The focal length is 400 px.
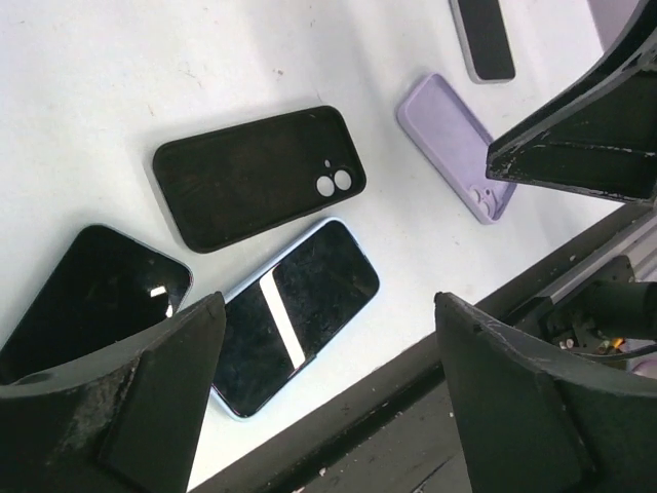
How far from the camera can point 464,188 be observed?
1.260 feet

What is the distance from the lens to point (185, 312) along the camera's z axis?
12.2 cm

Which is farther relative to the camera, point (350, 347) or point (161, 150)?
point (350, 347)

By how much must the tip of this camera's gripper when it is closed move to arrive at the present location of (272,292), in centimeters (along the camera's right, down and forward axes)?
(-3.9, 1.2, 12.8)

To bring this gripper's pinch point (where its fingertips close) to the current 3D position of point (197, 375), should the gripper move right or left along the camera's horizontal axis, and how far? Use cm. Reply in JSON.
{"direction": "left", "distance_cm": 3.9}

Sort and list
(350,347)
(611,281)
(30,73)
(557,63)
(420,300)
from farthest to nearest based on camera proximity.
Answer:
(557,63), (611,281), (420,300), (350,347), (30,73)

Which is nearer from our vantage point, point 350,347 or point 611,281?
point 350,347

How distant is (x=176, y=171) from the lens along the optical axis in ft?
0.861

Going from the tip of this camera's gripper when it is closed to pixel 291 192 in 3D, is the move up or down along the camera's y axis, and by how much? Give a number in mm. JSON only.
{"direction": "up", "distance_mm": 61}

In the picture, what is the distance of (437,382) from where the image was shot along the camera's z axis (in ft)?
1.155

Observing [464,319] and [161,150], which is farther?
[161,150]

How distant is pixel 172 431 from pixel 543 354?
3.63 inches

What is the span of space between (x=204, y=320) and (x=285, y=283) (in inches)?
6.06

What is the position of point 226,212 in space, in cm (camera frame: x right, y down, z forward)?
(-7.3, -2.6, 27.6)

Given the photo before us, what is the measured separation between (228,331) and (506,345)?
20.2 cm

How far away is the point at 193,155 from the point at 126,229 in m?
0.065

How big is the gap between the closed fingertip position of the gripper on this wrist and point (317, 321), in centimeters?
14.6

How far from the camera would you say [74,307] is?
0.223m

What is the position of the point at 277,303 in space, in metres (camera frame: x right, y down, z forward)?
(-0.038, 0.037, 0.278)

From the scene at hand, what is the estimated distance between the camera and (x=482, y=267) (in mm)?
398

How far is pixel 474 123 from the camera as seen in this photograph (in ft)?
1.348

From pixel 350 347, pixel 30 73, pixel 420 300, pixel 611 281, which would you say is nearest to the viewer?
pixel 30 73

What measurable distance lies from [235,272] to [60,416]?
21.8 centimetres

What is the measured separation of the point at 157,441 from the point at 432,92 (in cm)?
38.2

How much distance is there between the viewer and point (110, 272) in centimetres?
23.3

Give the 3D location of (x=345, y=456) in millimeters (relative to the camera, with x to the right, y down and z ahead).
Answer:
(10, 156, 301)

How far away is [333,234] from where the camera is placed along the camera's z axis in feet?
1.001
